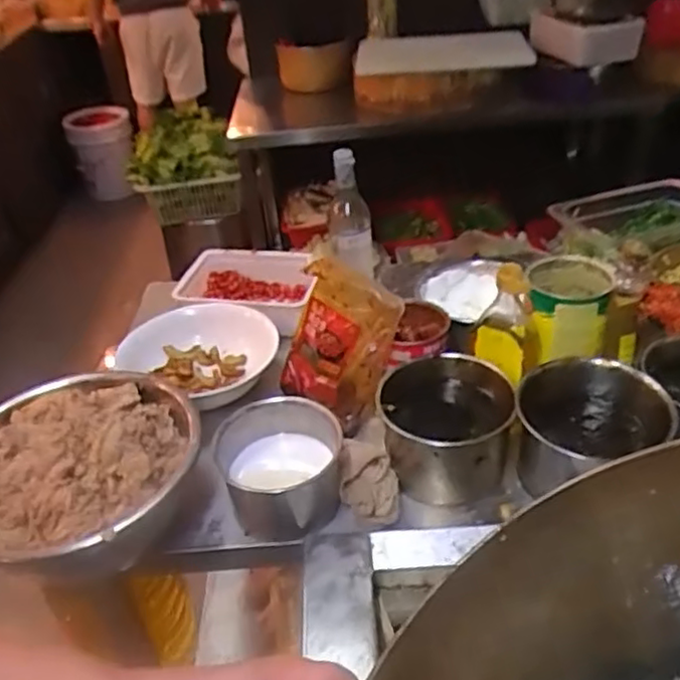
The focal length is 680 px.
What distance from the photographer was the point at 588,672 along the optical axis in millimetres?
399

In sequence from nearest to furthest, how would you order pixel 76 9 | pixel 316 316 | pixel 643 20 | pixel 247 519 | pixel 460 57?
1. pixel 247 519
2. pixel 316 316
3. pixel 643 20
4. pixel 460 57
5. pixel 76 9

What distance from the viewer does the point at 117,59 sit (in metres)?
2.30

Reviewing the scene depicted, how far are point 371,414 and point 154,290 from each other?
44.4 cm

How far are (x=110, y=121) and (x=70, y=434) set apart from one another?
2.01 m

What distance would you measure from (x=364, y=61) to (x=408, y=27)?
0.33 metres

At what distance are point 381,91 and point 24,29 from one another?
4.354 feet

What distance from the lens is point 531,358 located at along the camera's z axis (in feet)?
2.62

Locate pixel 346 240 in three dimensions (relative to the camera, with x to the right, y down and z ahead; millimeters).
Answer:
(10, -150, 1030)

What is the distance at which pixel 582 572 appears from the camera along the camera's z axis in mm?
380

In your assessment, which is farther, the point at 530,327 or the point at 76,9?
the point at 76,9

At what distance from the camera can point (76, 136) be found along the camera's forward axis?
2515mm

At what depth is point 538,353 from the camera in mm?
795

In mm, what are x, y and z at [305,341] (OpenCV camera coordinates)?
(-44, 2, 874)

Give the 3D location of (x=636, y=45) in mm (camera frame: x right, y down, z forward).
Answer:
(691, -686, 1592)

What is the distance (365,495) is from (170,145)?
4.629 ft

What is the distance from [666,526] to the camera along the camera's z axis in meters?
0.37

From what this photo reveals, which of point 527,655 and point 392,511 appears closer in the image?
point 527,655

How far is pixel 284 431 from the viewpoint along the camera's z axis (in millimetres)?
785

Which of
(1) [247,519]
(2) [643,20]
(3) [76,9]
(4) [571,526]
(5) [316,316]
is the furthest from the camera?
(3) [76,9]

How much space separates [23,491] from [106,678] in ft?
1.33

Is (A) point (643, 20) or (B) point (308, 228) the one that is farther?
(B) point (308, 228)

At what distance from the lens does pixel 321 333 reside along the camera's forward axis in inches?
33.36
